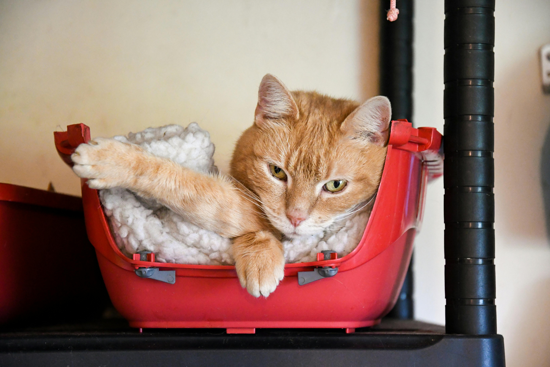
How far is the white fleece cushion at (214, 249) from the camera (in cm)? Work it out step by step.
Edges: (99, 190), (373, 204)
Real size ≈ 22.7 cm
Size in pixels = sqrt((373 - 99)^2 + (204 - 190)^2) = 274 px
Focal length ≈ 1140 px
Distance = focal length * real size / size in pixels = 1140 * 22.7 / 274 = 94.4 cm
